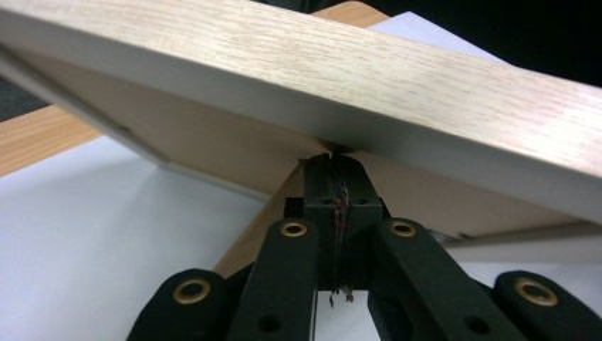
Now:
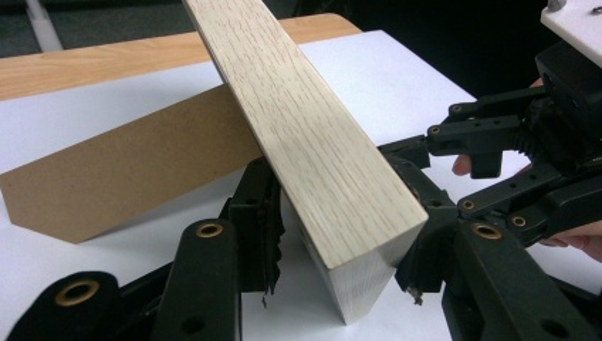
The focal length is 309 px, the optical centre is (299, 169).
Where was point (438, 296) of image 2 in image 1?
hidden
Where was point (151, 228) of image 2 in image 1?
hidden
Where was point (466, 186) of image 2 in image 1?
hidden
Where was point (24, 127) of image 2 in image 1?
[59, 189]
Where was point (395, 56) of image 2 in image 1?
[429, 38]
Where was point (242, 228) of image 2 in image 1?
on the gripper
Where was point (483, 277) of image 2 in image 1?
on the gripper
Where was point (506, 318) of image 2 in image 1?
on the gripper
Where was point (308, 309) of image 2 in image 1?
out of view
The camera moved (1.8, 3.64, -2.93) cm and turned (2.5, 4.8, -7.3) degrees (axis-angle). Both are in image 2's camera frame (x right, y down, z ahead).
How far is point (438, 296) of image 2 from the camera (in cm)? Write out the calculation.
In image 1: hidden, so can't triangulate
Estimated depth ~ 24.8 cm
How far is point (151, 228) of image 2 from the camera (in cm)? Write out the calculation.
In image 1: hidden, so can't triangulate
Estimated depth ~ 23.2 cm
